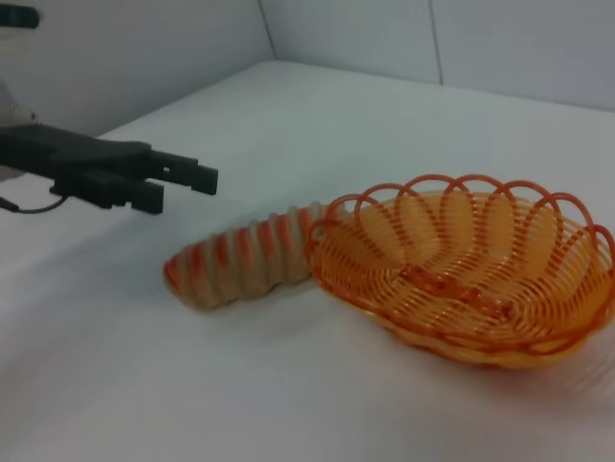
Point to the basket, then give the depth in mm. It may not be in the frame, in which case answer not visible.
Answer: (462,269), 370 millimeters
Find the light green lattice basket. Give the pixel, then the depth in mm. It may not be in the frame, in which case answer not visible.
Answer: not visible
Which of the point at (282,196) and the bread is at the greater distance from the camera? Answer in a sentence. It may not be in the frame, in which case answer not visible.
Answer: Of the point at (282,196) and the bread, the more remote from the camera is the point at (282,196).
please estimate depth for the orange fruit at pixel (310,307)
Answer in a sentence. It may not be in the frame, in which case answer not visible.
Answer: not visible
From this vantage point, how far off is the point at (199,345)? Answer in a sentence.
Answer: The point at (199,345) appears at a camera distance of 401 millimeters.
What's the range from the camera to the point at (342,232)? Answer in a sentence.
Answer: Judging by eye, the point at (342,232) is 400 millimeters from the camera.
